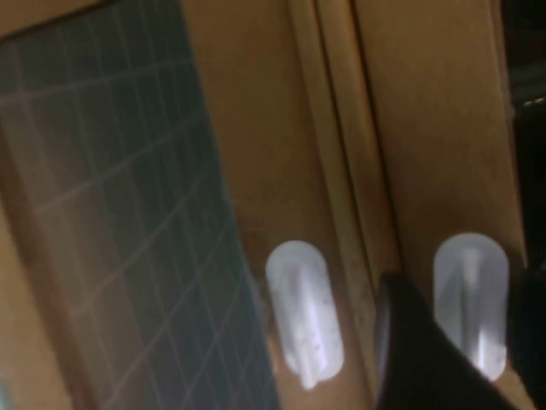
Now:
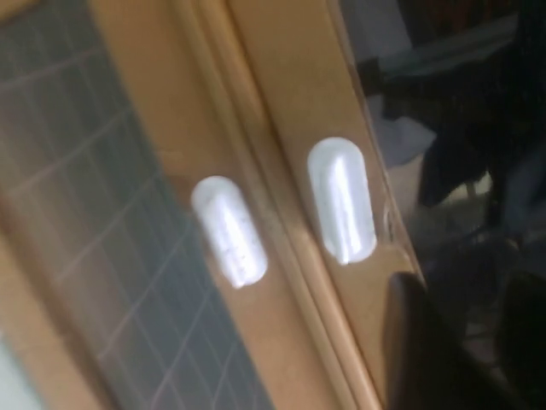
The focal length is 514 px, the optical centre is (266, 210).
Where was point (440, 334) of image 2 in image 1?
on the gripper
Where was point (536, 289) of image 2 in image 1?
on the gripper
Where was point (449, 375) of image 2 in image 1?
on the gripper
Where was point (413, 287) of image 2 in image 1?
on the gripper
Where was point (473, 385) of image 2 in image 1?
on the gripper
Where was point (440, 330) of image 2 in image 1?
on the gripper
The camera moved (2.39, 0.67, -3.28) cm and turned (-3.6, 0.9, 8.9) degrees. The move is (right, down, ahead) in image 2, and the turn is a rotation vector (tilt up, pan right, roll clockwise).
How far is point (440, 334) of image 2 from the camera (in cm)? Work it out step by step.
Match in image 1: it moves with the camera, so can't triangulate
Estimated depth ≈ 8.6 cm
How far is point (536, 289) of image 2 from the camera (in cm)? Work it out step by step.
Match in image 1: it moves with the camera, so can't triangulate
Estimated depth ≈ 10.6 cm
